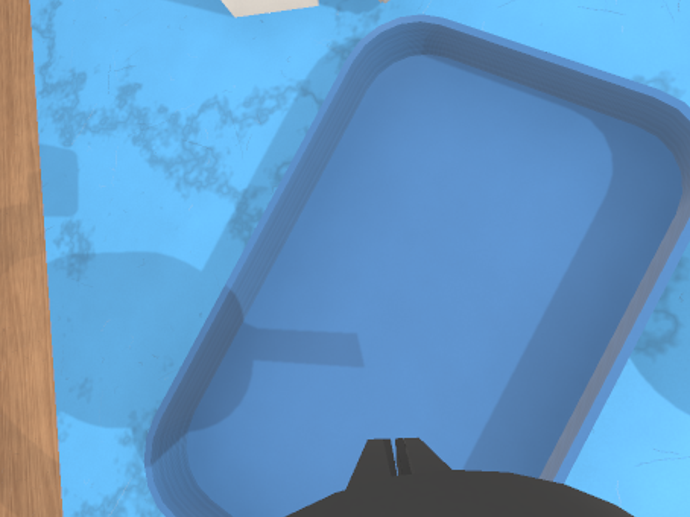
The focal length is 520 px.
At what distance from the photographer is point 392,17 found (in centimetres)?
22.3

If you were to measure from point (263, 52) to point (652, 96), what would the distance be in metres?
0.16

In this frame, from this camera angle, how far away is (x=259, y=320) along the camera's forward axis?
0.708ft

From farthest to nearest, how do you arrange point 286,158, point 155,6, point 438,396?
point 155,6, point 286,158, point 438,396

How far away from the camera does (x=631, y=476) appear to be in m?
0.17

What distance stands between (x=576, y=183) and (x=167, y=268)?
174mm

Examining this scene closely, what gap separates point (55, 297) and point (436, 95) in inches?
7.86

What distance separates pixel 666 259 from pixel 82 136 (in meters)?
0.26

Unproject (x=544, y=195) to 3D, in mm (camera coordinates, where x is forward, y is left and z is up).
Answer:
(191, -74, 23)

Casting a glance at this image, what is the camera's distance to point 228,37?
0.25 metres

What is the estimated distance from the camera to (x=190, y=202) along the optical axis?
23.7 cm

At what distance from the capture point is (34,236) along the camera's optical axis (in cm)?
128.3

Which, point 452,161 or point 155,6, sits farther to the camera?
point 155,6

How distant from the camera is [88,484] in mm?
230

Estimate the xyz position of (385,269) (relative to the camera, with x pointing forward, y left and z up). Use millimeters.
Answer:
(204, -16, -4)

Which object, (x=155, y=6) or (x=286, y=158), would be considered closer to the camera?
(x=286, y=158)

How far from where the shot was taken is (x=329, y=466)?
0.20 m
